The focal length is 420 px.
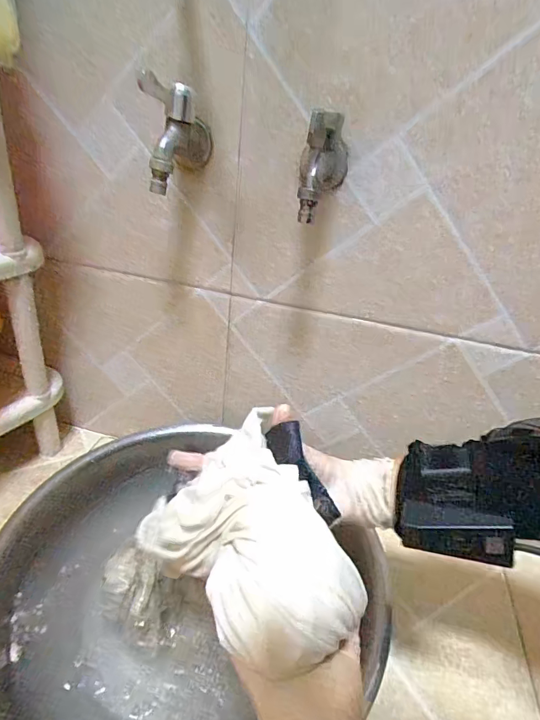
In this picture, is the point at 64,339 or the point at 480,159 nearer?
the point at 480,159

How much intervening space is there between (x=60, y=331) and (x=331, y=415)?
385 mm

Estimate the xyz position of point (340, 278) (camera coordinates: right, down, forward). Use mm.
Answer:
(77, -88, 449)

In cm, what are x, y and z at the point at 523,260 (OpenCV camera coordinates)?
(24.4, -9.5, 40.1)

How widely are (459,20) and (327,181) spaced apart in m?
0.15

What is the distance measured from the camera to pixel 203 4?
357 millimetres

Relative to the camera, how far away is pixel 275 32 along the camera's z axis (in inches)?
14.38

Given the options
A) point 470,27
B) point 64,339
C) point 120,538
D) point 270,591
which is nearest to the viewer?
point 270,591

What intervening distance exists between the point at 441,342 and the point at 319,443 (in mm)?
201

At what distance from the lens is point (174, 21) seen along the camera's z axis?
14.56 inches

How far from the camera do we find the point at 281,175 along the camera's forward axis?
1.378 feet

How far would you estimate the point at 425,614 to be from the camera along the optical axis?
0.46 meters

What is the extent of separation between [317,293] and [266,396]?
0.15 m

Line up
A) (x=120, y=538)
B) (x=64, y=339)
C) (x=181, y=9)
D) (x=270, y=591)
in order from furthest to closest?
(x=64, y=339)
(x=120, y=538)
(x=181, y=9)
(x=270, y=591)

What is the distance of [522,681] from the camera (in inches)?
16.44

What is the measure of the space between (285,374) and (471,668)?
1.182 ft

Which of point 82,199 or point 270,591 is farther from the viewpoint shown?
point 82,199

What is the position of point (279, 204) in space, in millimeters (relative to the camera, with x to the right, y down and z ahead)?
(9, -162, 434)

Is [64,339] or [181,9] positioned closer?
[181,9]

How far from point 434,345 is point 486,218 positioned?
0.14 metres

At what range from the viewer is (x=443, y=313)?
1.440 feet

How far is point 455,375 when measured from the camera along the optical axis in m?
0.47

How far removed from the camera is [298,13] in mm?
343
